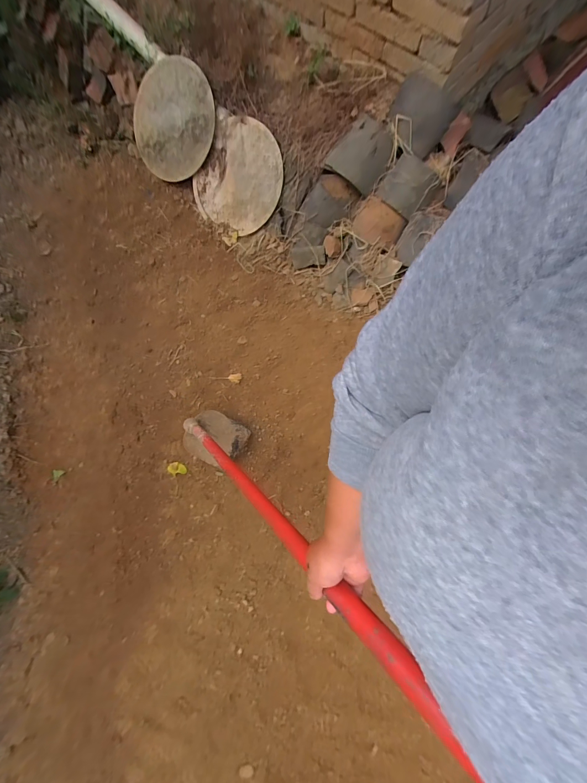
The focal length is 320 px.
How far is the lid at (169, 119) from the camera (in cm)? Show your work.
Endpoints: (174, 55), (174, 183)
Actual size ≈ 49.3 cm
Size in pixels = 183 - 55 = 128 px
Distance from the camera = focal length * actual size / size in pixels = 320 * 49.3 / 128 = 123.2 cm
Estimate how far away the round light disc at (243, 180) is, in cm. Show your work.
Endpoints: (259, 121), (222, 228)
Actual size ≈ 43.2 cm
Size in pixels = sqrt((259 - 222)^2 + (228 - 121)^2) = 113 px
Distance from the camera = focal length * actual size / size in pixels = 320 * 43.2 / 113 = 122.3 cm
